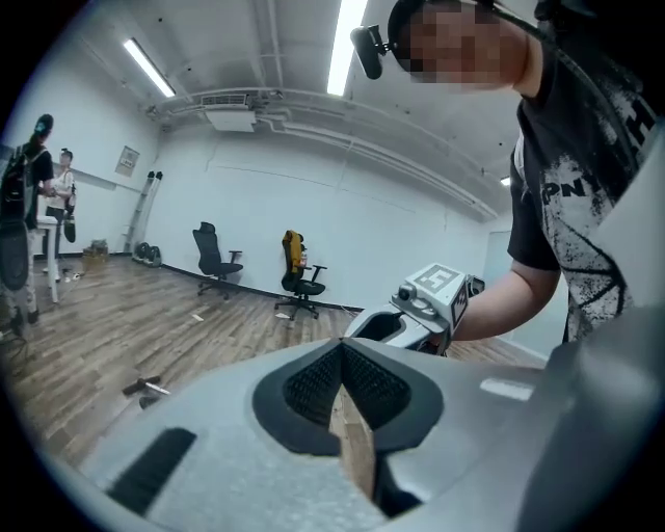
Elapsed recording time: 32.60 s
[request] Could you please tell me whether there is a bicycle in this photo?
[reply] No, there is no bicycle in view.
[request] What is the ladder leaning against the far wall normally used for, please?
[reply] Climbing to reach high places
[request] I need to know: is the spot at pixel (307, 140) nearer the camera than the black office chair @ (215, 263) is? Yes or no?
[reply] no
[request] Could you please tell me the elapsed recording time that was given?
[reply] The elapsed recording time given is 32.60 s.
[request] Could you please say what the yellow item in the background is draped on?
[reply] An office chair
